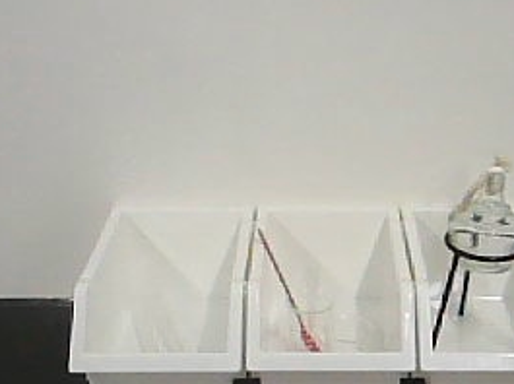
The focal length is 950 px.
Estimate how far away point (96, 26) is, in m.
0.962
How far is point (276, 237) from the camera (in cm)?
104.2
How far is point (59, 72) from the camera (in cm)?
98.1
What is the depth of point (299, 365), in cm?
86.5
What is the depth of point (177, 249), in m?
1.051
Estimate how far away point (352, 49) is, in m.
0.977
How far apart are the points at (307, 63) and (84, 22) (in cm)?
22.8
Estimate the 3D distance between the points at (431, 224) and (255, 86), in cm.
24.1
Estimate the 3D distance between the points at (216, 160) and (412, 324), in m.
0.296
